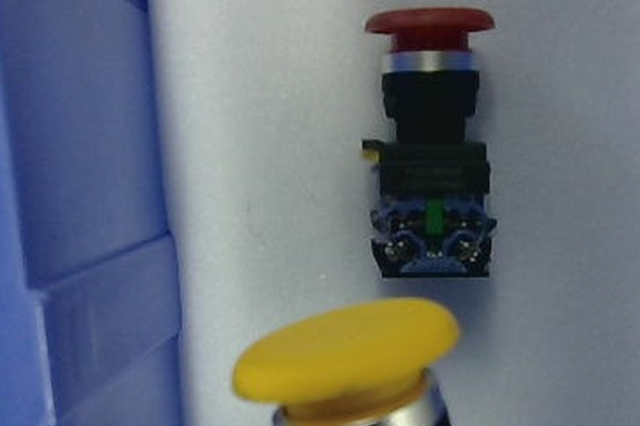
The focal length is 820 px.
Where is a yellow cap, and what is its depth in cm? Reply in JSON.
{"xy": [350, 363], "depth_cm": 13.8}
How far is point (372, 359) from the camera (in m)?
0.139
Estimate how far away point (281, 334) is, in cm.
15.8
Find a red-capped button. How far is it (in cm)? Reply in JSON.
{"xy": [418, 30], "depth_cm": 23.4}
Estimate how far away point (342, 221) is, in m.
0.271
